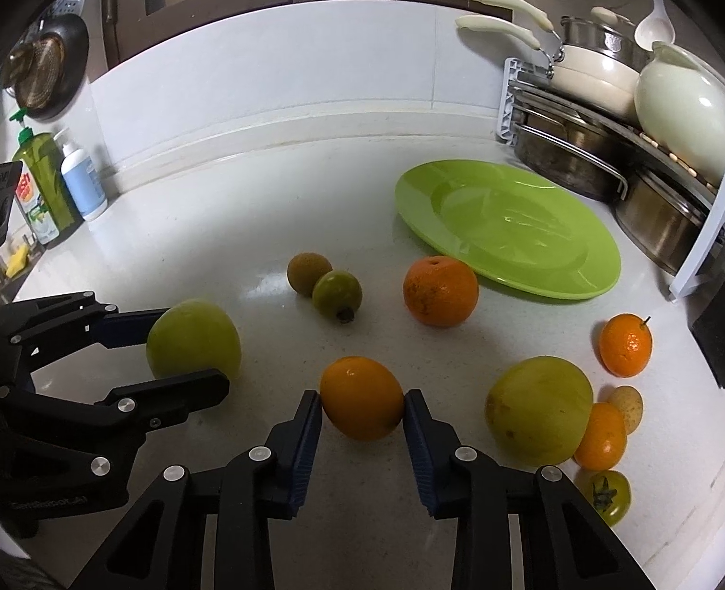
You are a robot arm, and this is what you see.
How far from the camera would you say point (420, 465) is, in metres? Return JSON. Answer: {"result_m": 0.079}
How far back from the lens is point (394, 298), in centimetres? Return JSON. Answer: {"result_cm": 18.6}
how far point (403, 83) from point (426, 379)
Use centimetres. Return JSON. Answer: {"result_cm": 45.7}
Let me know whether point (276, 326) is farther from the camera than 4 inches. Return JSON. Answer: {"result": true}
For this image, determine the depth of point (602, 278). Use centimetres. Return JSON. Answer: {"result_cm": 17.2}
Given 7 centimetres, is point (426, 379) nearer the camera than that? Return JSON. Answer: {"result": false}
